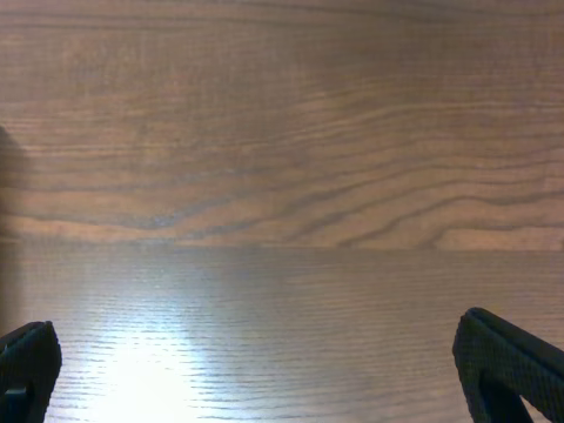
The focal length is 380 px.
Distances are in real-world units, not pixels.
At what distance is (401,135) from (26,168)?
1.100 ft

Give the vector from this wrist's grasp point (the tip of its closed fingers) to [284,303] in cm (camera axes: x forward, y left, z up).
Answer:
(23.5, -1.1, -4.5)

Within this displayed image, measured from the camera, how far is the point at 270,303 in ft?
1.079

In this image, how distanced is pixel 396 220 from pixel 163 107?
8.84 inches

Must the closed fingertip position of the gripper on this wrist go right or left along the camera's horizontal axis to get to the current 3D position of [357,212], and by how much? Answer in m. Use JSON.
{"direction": "right", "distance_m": 0.073}

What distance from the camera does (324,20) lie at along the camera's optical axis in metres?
0.335

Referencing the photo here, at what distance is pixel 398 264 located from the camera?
1.089 feet

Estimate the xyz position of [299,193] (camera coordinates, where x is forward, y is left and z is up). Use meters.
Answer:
(0.331, -0.014, 0.016)

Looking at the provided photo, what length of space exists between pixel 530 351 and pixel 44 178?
36.8 centimetres

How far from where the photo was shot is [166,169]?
0.329 meters

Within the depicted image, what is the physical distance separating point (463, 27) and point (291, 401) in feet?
1.153

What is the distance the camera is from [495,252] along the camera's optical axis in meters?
0.334

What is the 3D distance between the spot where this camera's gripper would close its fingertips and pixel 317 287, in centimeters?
24.1

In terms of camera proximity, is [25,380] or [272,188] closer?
[25,380]

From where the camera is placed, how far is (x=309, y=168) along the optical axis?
1.089ft

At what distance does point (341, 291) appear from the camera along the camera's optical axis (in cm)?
33.0

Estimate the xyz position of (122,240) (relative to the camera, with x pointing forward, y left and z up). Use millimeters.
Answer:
(327, 142, -26)

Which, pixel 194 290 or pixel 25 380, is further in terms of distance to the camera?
pixel 194 290

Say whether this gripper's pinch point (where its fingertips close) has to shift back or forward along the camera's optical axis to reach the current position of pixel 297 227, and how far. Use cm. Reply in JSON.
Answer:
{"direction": "forward", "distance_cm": 23.6}

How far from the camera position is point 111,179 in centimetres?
32.8

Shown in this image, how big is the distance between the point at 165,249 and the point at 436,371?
25.2 centimetres

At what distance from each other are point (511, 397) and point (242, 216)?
0.884 feet

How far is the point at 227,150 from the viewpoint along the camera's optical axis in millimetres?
331

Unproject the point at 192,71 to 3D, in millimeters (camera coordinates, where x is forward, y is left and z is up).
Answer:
(332, 80, 125)
